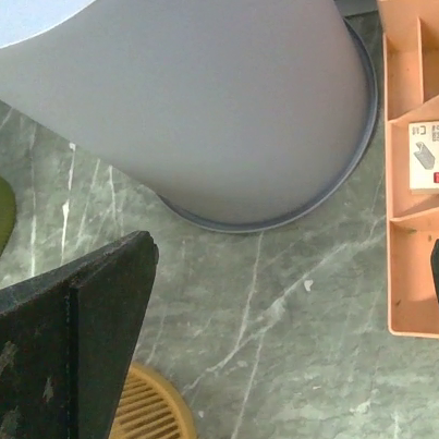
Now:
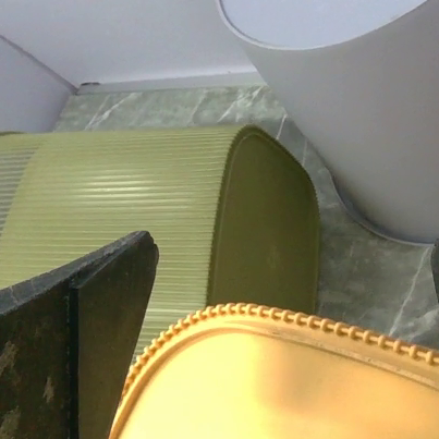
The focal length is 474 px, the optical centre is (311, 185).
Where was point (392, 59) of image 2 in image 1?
[125, 44]
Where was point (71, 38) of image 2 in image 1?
out of view
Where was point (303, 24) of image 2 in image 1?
out of view
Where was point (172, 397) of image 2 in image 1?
out of view
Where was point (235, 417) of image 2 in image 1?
out of view
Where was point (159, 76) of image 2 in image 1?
out of view
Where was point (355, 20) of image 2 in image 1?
out of view
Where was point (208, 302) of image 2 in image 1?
out of view
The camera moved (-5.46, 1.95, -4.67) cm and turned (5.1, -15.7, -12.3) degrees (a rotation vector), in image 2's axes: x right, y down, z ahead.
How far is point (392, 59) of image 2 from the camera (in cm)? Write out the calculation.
Match in image 1: (125, 44)
Lens distortion: small
With the camera's turn undone = (125, 44) rotated by (-5.1, 15.7, 12.3) degrees = (292, 75)
Shift in x = 292 − 392 = -100 px
Pixels from centre = 292 − 311 = -19 px
Depth = (focal length × move right − pixels from centre × move ahead) ÷ shift = (474 × (-5.46) − (-19) × (-4.67)) ÷ (-100) = (-2588.04 − 88.73) ÷ (-100) = -2676.77 ÷ (-100) = 26.8 cm
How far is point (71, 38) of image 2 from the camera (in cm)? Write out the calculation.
Match in image 1: out of view, so can't triangulate
Depth ≈ 74.7 cm
